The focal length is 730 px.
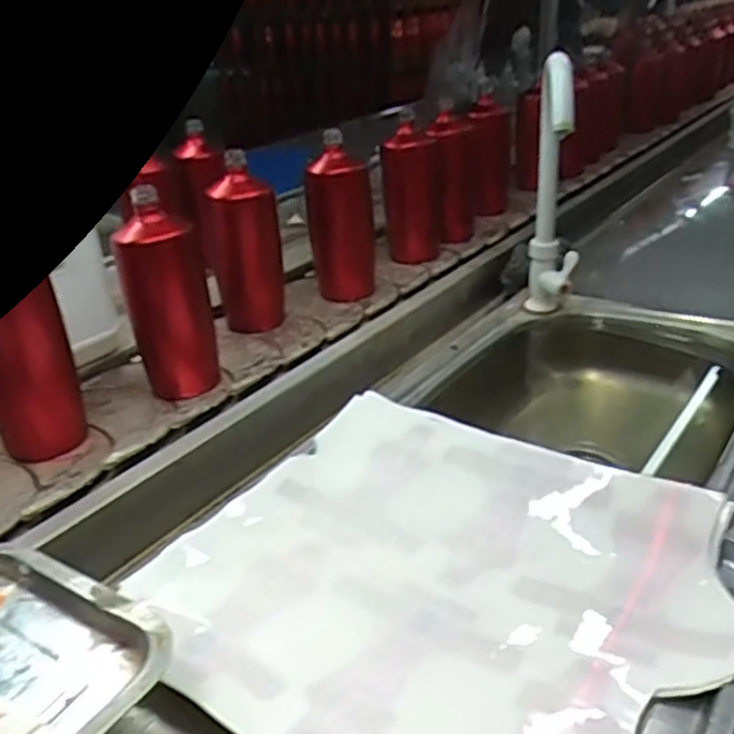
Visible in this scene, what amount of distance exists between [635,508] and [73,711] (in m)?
0.381

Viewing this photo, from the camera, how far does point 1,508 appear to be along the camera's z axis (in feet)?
2.020

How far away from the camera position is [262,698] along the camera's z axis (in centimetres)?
42.1

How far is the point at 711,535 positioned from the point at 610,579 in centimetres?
7.8

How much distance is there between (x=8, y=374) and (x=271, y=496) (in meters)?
0.268

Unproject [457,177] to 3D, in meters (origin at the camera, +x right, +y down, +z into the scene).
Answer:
(0.139, -0.292, 1.126)

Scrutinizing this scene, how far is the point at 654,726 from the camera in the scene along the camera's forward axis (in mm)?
396

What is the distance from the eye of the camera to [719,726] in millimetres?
377

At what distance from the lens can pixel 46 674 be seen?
417 millimetres

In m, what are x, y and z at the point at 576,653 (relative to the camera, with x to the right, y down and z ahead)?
(0.127, 0.174, 0.444)

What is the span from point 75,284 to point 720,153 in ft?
5.285

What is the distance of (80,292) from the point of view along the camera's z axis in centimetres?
82.0

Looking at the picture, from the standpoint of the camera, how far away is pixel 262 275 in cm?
89.1

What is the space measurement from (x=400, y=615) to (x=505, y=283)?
694 mm

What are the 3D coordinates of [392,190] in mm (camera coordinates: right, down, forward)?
(39, -264, 1095)

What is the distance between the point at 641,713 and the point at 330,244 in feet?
2.288

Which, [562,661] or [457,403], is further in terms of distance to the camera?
[457,403]

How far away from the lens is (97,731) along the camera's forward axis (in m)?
0.362

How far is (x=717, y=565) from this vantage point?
48.7 centimetres

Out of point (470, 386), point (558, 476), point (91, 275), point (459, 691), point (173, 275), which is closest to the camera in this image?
point (459, 691)

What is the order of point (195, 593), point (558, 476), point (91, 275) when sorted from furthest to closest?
1. point (91, 275)
2. point (558, 476)
3. point (195, 593)

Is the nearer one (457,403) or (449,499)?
(449,499)

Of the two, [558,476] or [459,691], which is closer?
[459,691]
